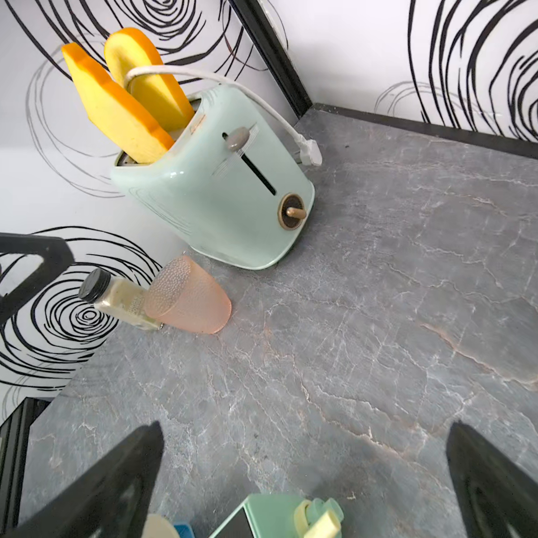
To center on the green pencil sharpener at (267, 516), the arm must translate left.
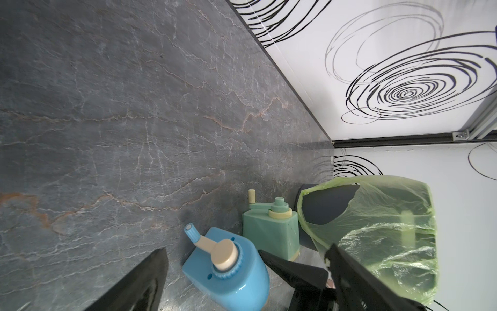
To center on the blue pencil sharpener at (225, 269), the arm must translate left.
